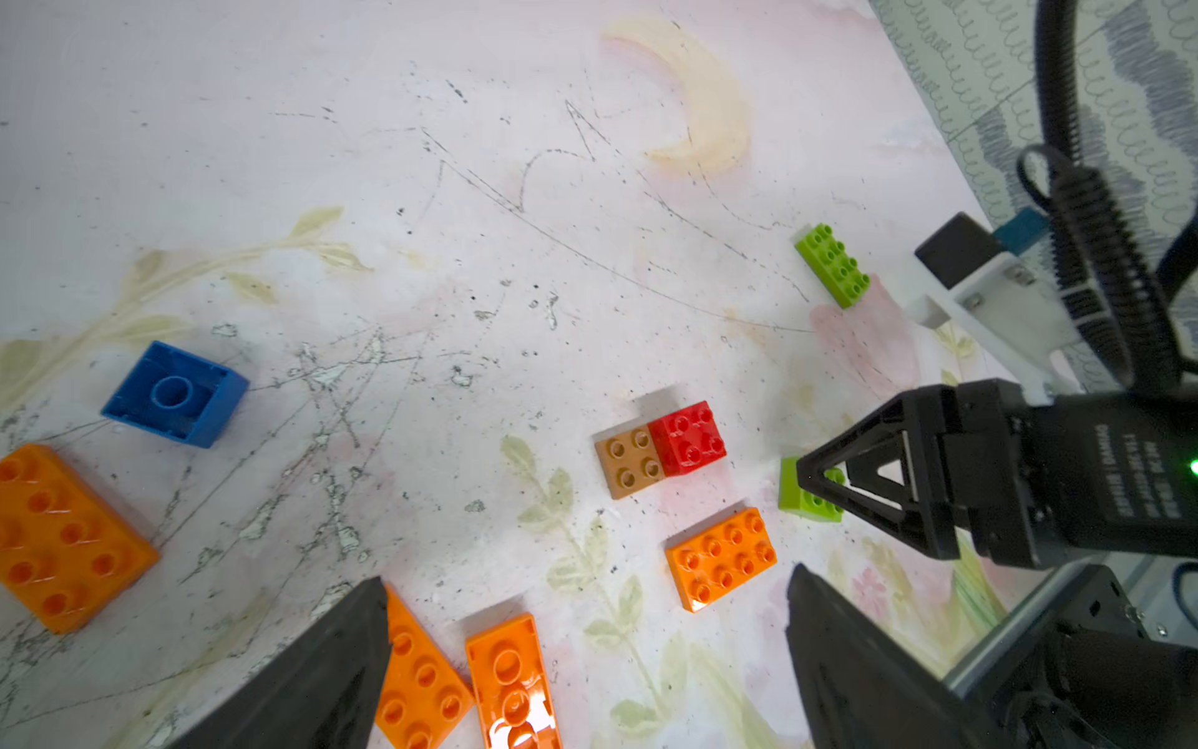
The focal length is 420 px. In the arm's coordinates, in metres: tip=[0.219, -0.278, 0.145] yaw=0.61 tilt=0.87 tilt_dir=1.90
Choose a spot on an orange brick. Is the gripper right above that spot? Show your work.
Orange brick: at (730, 552)
Where the gripper would land: (508, 563)
Error right in the picture ≈ 0.126 m
Error up in the picture ≈ 0.004 m
Picture right, in the arm's axes = (cos(yaw), sin(yaw)) = (cos(0.61), sin(0.61)) = (0.820, 0.573)
Picture up, in the arm's axes = (-sin(yaw), cos(yaw)) = (-0.573, 0.820)
Move = error right * picture right + error up * picture up = 0.126 * (0.820, 0.573) + 0.004 * (-0.573, 0.820) = (0.101, 0.075) m
Goal = tip + move = (0.219, -0.278) + (0.101, 0.075) = (0.320, -0.203) m
Distance to move = sqrt(0.101^2 + 0.075^2) = 0.126 m
Lined up (within 0.02 m)? 0.126 >= 0.02, so no
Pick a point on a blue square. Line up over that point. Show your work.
Blue square: at (176, 396)
Where the gripper would land: (508, 563)
Error right in the picture ≈ -0.146 m
Error up in the picture ≈ 0.065 m
Picture right, in the arm's axes = (cos(yaw), sin(yaw)) = (cos(0.61), sin(0.61)) = (0.820, 0.573)
Picture up, in the arm's axes = (-sin(yaw), cos(yaw)) = (-0.573, 0.820)
Move = error right * picture right + error up * picture up = -0.146 * (0.820, 0.573) + 0.065 * (-0.573, 0.820) = (-0.157, -0.030) m
Goal = tip + move = (0.219, -0.278) + (-0.157, -0.030) = (0.062, -0.308) m
Distance to move = sqrt((-0.157)^2 + (-0.030)^2) = 0.160 m
Lined up before the move (within 0.02 m)? 0.160 >= 0.02, so no
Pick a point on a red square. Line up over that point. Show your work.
Red square: at (688, 443)
Where the gripper would land: (508, 563)
Error right in the picture ≈ 0.089 m
Error up in the picture ≈ 0.056 m
Picture right, in the arm's axes = (cos(yaw), sin(yaw)) = (cos(0.61), sin(0.61)) = (0.820, 0.573)
Picture up, in the arm's axes = (-sin(yaw), cos(yaw)) = (-0.573, 0.820)
Move = error right * picture right + error up * picture up = 0.089 * (0.820, 0.573) + 0.056 * (-0.573, 0.820) = (0.041, 0.097) m
Goal = tip + move = (0.219, -0.278) + (0.041, 0.097) = (0.260, -0.181) m
Distance to move = sqrt(0.041^2 + 0.097^2) = 0.105 m
Lined up before the move (within 0.02 m)? 0.105 >= 0.02, so no
